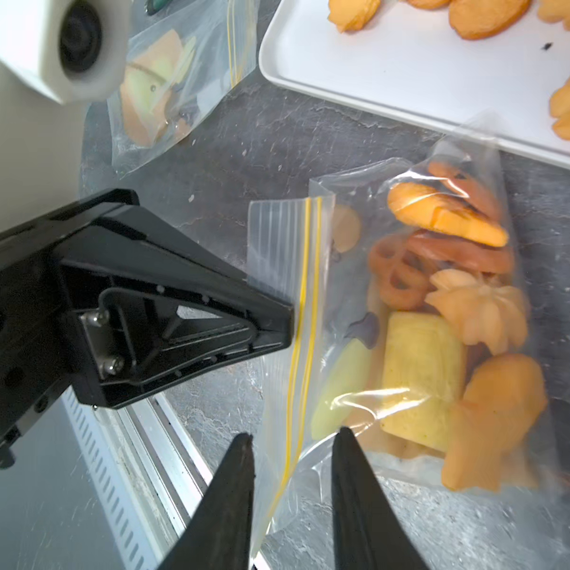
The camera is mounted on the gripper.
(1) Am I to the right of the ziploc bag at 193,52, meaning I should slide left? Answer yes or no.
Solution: Yes
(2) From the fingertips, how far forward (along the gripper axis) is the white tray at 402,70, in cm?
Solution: About 18.6 centimetres.
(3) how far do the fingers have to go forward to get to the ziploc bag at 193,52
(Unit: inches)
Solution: 14.3 inches more.
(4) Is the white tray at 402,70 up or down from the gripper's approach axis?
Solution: The gripper should go up.
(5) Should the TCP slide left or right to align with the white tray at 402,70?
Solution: Going by the photo, right.
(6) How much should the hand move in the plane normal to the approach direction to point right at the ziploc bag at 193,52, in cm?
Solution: The gripper should go 11.0 centimetres left and 13.7 centimetres up.
